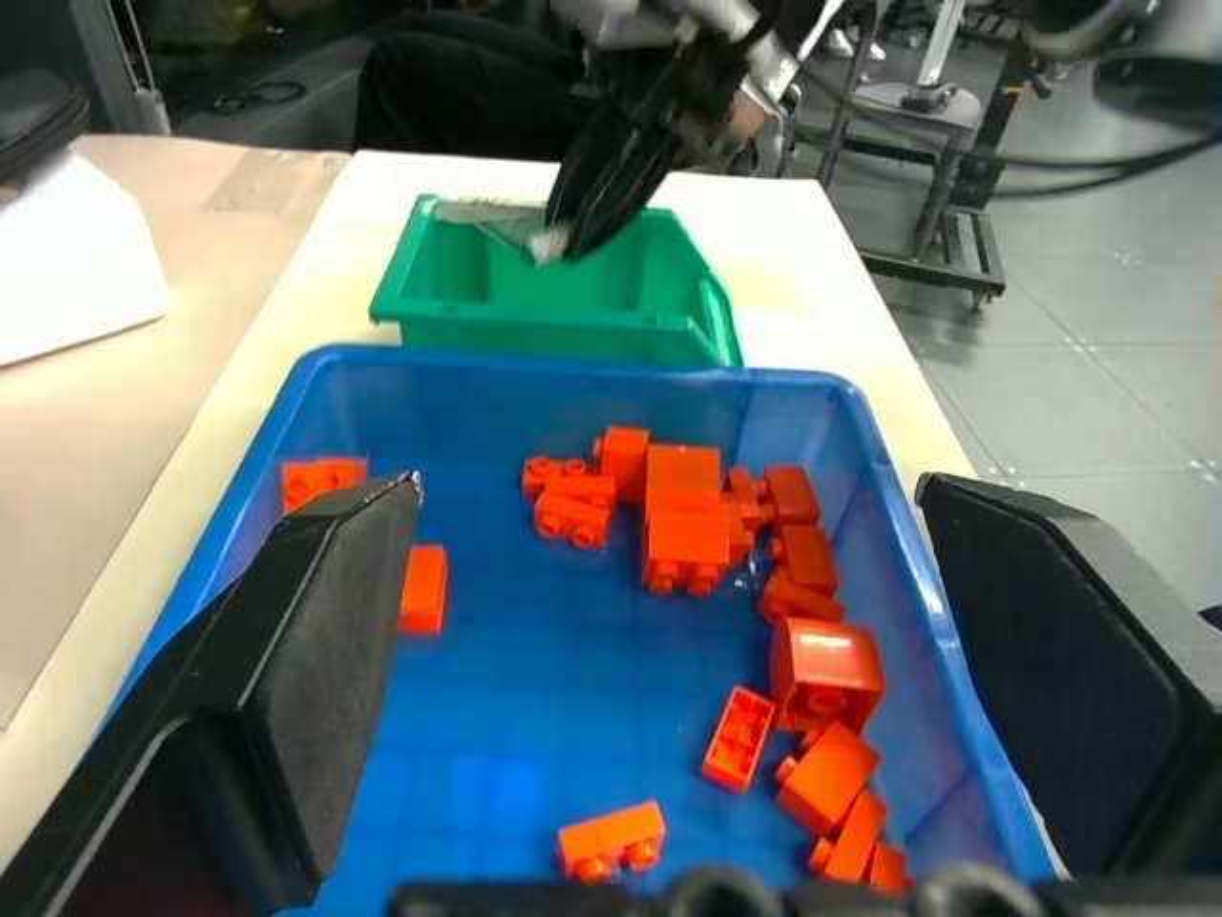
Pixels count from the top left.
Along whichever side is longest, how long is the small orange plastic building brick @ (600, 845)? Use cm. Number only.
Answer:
3.0
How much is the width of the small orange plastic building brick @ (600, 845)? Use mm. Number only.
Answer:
15
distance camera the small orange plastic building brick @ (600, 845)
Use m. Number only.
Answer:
0.208
